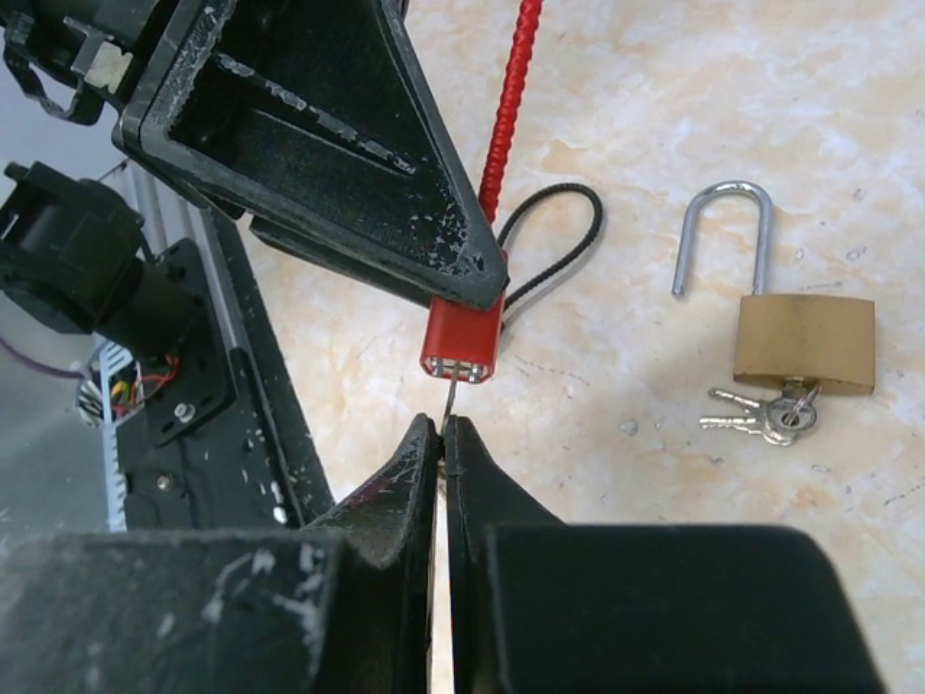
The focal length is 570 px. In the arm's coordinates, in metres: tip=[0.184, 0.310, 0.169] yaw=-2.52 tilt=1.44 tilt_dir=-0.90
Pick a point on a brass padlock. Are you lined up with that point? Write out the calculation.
Brass padlock: pixel (804, 346)
Where the gripper would land if it went straight down: (566, 552)
Gap right in the image ≈ 0.124 m
Gap up in the image ≈ 0.076 m
Image right, in the arm's axes = (cos(yaw), sin(yaw)) = (cos(-2.52), sin(-2.52)) = (-0.813, -0.582)
Image up, in the arm's axes = (-sin(yaw), cos(yaw)) = (0.582, -0.813)
Move = gap right * image right + gap up * image up = 0.124 * (-0.813, -0.582) + 0.076 * (0.582, -0.813) = (-0.057, -0.134) m
New position = tip + move = (0.184, 0.310) + (-0.057, -0.134) = (0.127, 0.176) m
Distance to move = sqrt((-0.057)^2 + (-0.134)^2) = 0.146 m
Lined up (within 0.02 m)? 0.146 >= 0.02, so no
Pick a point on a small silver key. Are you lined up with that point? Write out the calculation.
Small silver key: pixel (782, 418)
Where the gripper would land if it went straight down: (566, 552)
Gap right in the image ≈ 0.106 m
Gap up in the image ≈ 0.047 m
Image right, in the arm's axes = (cos(yaw), sin(yaw)) = (cos(-2.52), sin(-2.52)) = (-0.813, -0.582)
Image up, in the arm's axes = (-sin(yaw), cos(yaw)) = (0.582, -0.813)
Move = gap right * image right + gap up * image up = 0.106 * (-0.813, -0.582) + 0.047 * (0.582, -0.813) = (-0.059, -0.100) m
New position = tip + move = (0.184, 0.310) + (-0.059, -0.100) = (0.125, 0.210) m
Distance to move = sqrt((-0.059)^2 + (-0.100)^2) = 0.116 m
Lined up (within 0.02 m)? 0.116 >= 0.02, so no
